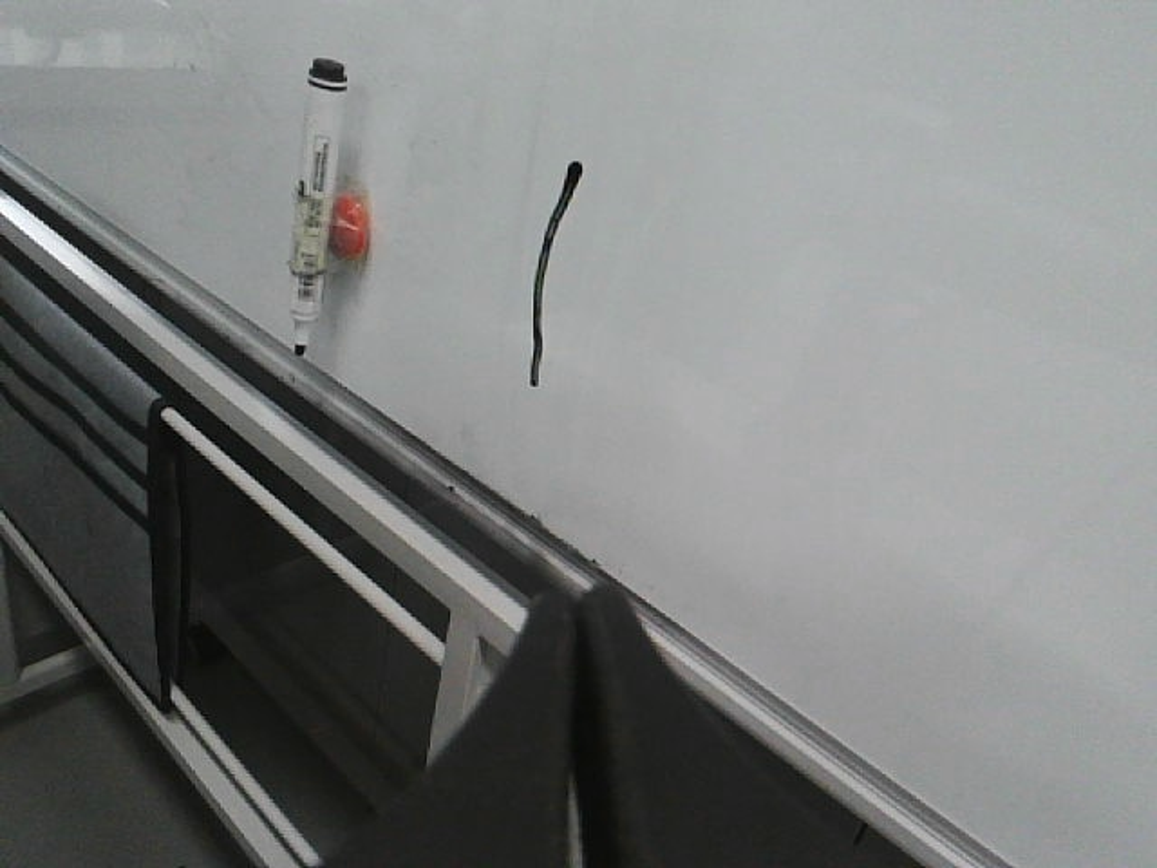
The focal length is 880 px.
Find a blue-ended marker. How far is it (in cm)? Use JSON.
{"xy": [328, 73], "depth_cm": 35.5}
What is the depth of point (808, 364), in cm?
26.9
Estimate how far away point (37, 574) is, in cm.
88.3
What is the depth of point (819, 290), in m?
0.261
